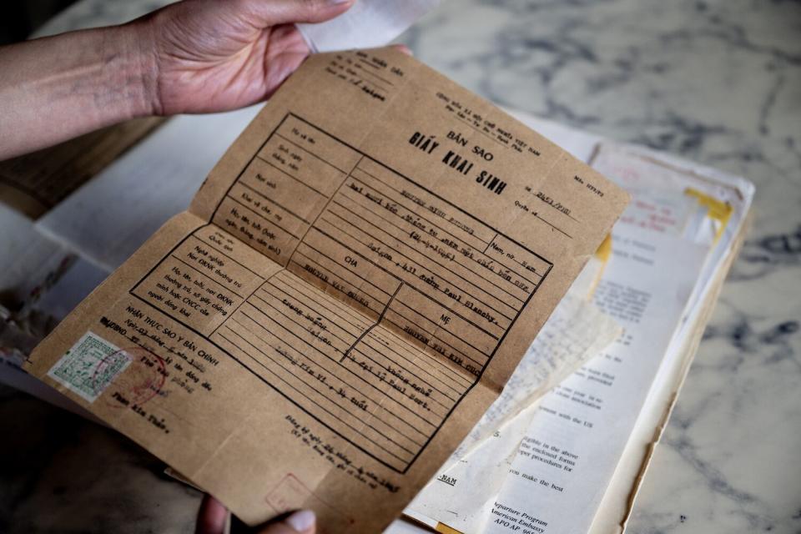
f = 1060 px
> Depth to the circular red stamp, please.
483mm
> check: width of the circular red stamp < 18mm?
no
